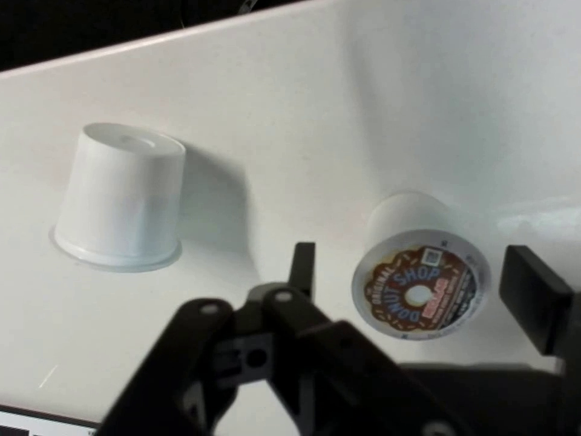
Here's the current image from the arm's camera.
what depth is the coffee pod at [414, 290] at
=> 14.5 centimeters
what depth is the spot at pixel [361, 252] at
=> 20.1 centimeters
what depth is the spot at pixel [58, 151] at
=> 19.9 centimeters
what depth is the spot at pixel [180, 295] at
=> 22.8 centimeters
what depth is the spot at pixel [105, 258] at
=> 15.7 centimeters
